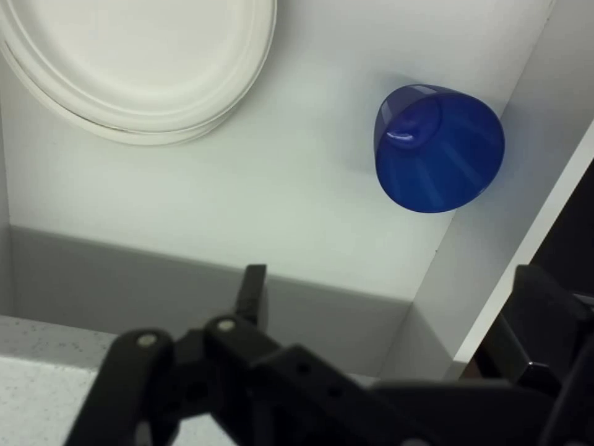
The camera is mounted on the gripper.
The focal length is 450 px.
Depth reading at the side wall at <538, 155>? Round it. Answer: Close to 28 cm.
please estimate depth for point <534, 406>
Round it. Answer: Roughly 9 cm.
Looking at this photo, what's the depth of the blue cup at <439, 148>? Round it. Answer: Approximately 34 cm.
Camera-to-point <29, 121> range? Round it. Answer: Close to 34 cm.
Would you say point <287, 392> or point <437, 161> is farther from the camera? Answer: It's point <437, 161>.
